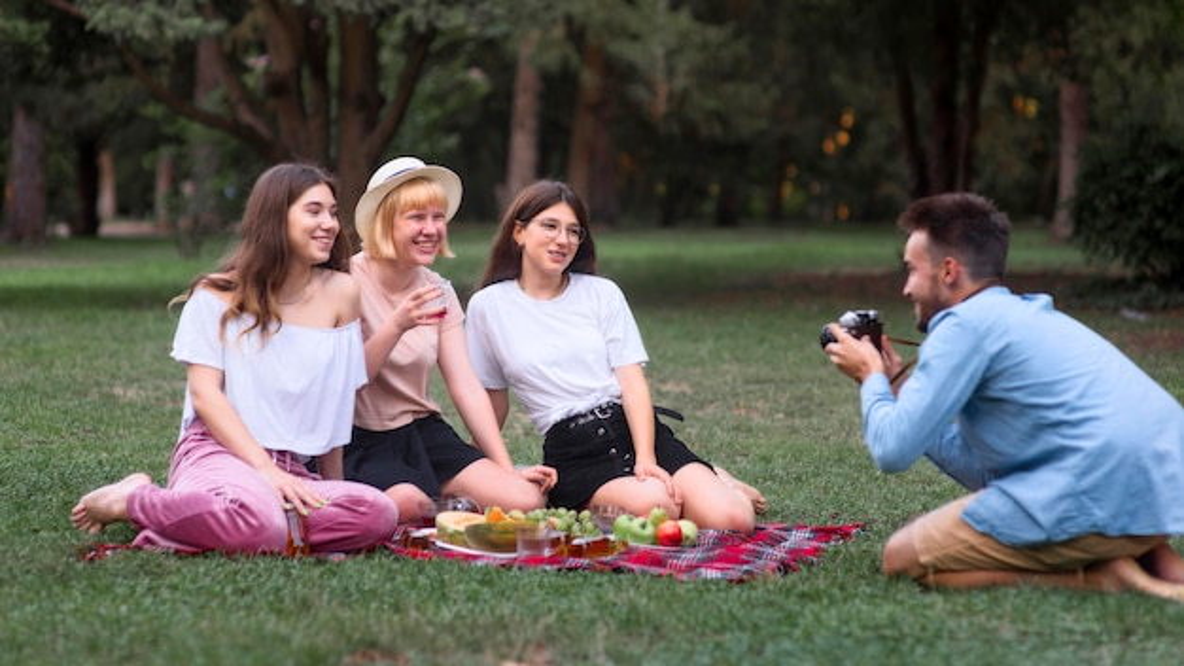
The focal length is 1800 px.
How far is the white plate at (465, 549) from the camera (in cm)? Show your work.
Endpoints: (427, 534), (515, 557)
Physical size ~ 32.2 cm
Apparent size = sqrt((515 - 427)**2 + (557 - 534)**2) = 91 px
Depth = focal length * physical size / apparent size = 1800 * 32.2 / 91 = 636.9 cm
